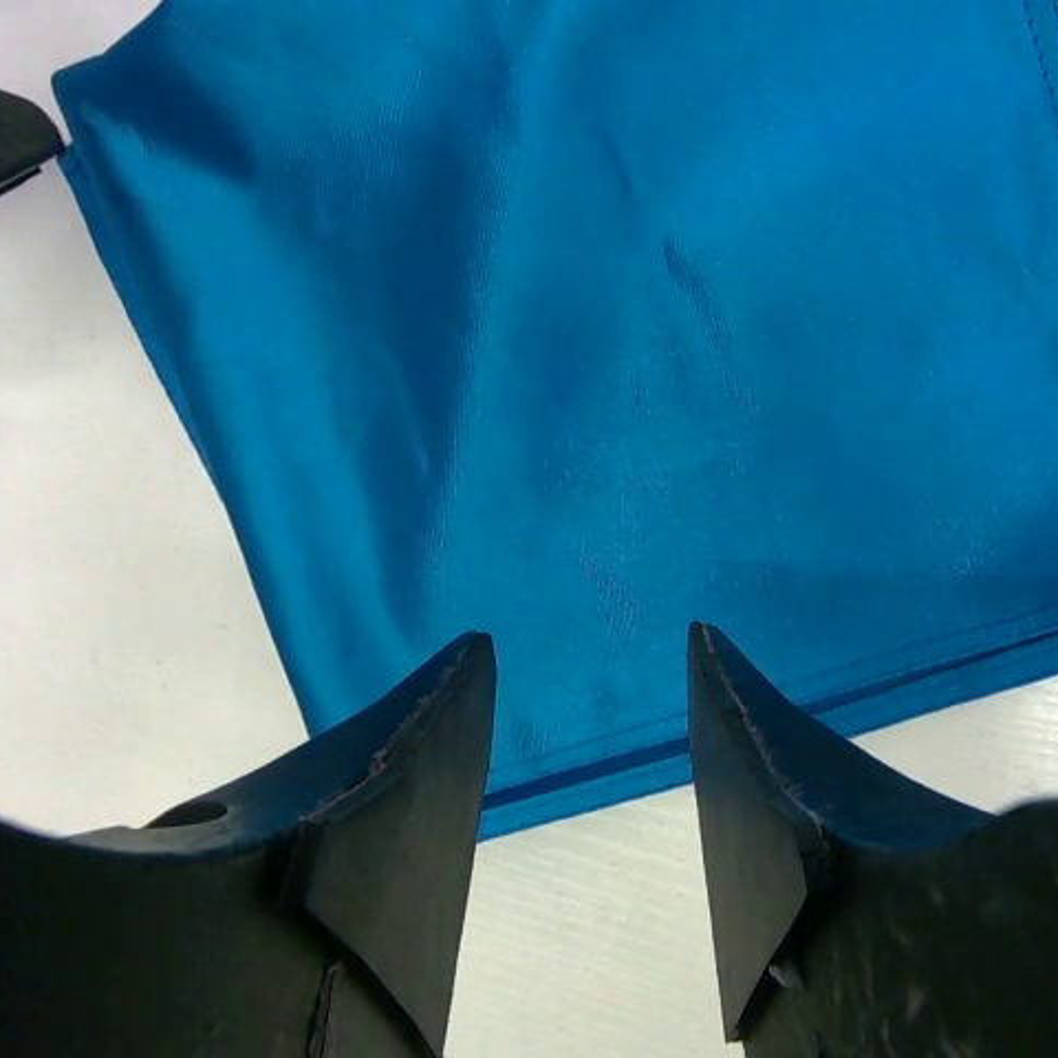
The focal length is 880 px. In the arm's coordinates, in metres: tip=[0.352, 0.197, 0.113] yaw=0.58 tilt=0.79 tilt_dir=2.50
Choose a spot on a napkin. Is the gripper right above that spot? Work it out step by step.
Napkin: pixel (638, 331)
Going straight down, the gripper lands at: (705, 566)
Gap right in the image ≈ -0.017 m
Gap up in the image ≈ 0.060 m
Image right, in the arm's axes = (cos(yaw), sin(yaw)) = (cos(0.58), sin(0.58)) = (0.836, 0.548)
Image up, in the arm's axes = (-sin(yaw), cos(yaw)) = (-0.548, 0.836)
Move = gap right · image right + gap up · image up = -0.017 · (0.836, 0.548) + 0.060 · (-0.548, 0.836) = (-0.047, 0.041) m
Target = tip + move = (0.352, 0.197) + (-0.047, 0.041) = (0.305, 0.238) m
Distance to move = √((-0.047)² + 0.041²) = 0.062 m
Lined up (within 0.02 m)? 0.062 ≥ 0.02, so no
